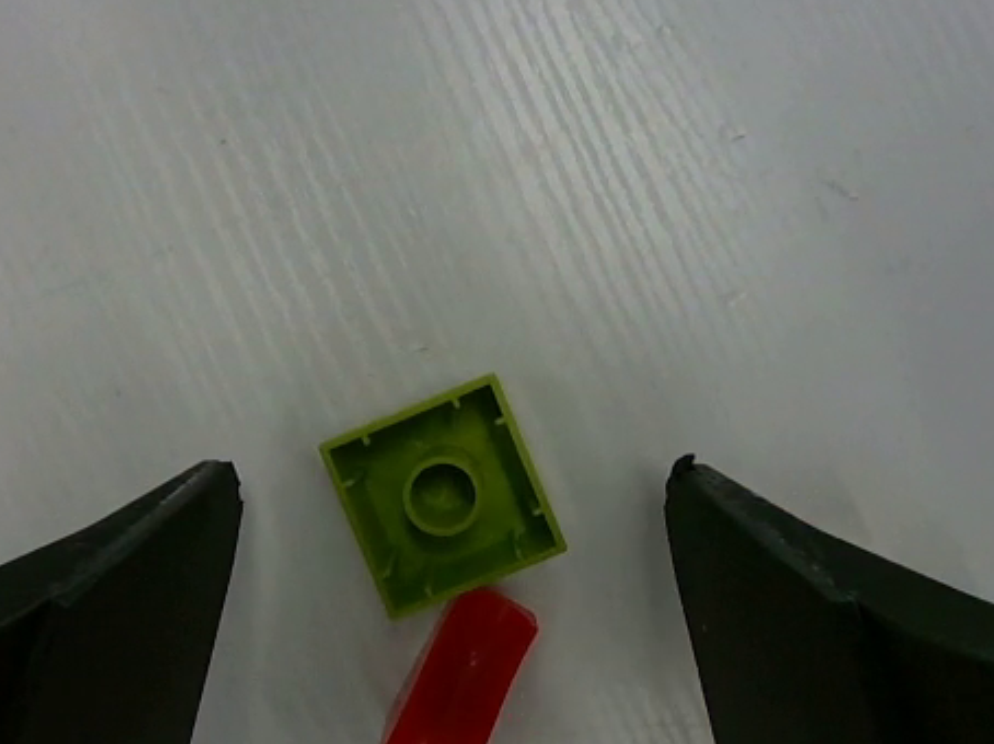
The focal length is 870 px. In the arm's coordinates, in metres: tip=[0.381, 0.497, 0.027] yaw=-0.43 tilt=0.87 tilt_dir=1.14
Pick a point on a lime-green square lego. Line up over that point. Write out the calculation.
Lime-green square lego: pixel (441, 519)
Spot straight below the gripper: (448, 480)
Offset right in the image ~ -0.002 m
Offset up in the image ~ -0.006 m
Image right, in the arm's axes = (cos(yaw), sin(yaw)) = (cos(-0.43), sin(-0.43)) = (0.909, -0.417)
Image up, in the arm's axes = (-sin(yaw), cos(yaw)) = (0.417, 0.909)
Move = offset right * image right + offset up * image up = -0.002 * (0.909, -0.417) + (-0.006) * (0.417, 0.909) = (-0.004, -0.005) m
New position = tip + move = (0.381, 0.497) + (-0.004, -0.005) = (0.377, 0.492) m
Distance to move = sqrt((-0.004)**2 + (-0.005)**2) = 0.006 m
Lined up before the move (within 0.02 m)? 0.006 < 0.02, so yes
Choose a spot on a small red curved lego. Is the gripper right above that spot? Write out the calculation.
Small red curved lego: pixel (456, 690)
Spot straight below the gripper: (448, 480)
Offset right in the image ~ 0.001 m
Offset up in the image ~ -0.037 m
Image right, in the arm's axes = (cos(yaw), sin(yaw)) = (cos(-0.43), sin(-0.43)) = (0.909, -0.417)
Image up, in the arm's axes = (-sin(yaw), cos(yaw)) = (0.417, 0.909)
Move = offset right * image right + offset up * image up = 0.001 * (0.909, -0.417) + (-0.037) * (0.417, 0.909) = (-0.015, -0.034) m
New position = tip + move = (0.381, 0.497) + (-0.015, -0.034) = (0.366, 0.463) m
Distance to move = sqrt((-0.015)**2 + (-0.034)**2) = 0.037 m
Lined up (within 0.02 m)? 0.037 >= 0.02, so no
